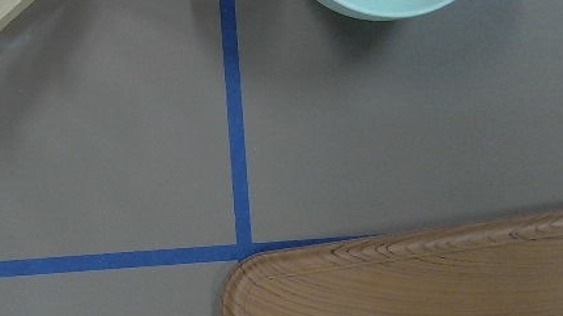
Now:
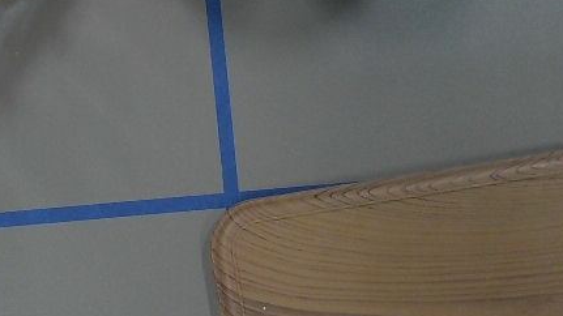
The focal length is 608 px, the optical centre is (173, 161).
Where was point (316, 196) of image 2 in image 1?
[333, 251]
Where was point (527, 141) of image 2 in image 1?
[546, 197]
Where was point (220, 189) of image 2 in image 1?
[232, 241]
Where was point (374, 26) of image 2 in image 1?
[396, 73]
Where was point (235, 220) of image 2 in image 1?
[249, 274]
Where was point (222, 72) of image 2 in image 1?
[238, 117]
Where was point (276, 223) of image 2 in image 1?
[291, 280]
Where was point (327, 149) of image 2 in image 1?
[344, 201]
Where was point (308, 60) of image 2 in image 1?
[328, 107]
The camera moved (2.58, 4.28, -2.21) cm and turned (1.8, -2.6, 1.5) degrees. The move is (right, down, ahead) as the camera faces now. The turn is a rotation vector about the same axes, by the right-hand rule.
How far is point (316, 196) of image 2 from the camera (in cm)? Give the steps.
Same point in image 1: (333, 251)
Lens distortion: small
Without the rotation = (333, 251) rotated by (-1.8, 2.6, -1.5) degrees = (366, 267)
Parallax in y = 267 - 196 = 71 px
Pixels from centre = 267 - 161 = 106 px
Depth = (focal length × move down - pixels from centre × move ahead) / parallax = (608 × 4.28 - 106 × (-2.21)) / 71 = (2602.24 - (-234.26)) / 71 = 2836.5 / 71 = 40.0 cm
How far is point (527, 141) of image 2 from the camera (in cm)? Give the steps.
Same point in image 1: (546, 197)
Lens distortion: small
Without the rotation = (546, 197) rotated by (-1.8, 2.6, -1.5) degrees = (587, 207)
Parallax in y = 207 - 141 = 66 px
Pixels from centre = 207 - 161 = 46 px
Depth = (focal length × move down - pixels from centre × move ahead) / parallax = (608 × 4.28 - 46 × (-2.21)) / 66 = (2602.24 - (-101.66)) / 66 = 2703.9 / 66 = 41.0 cm
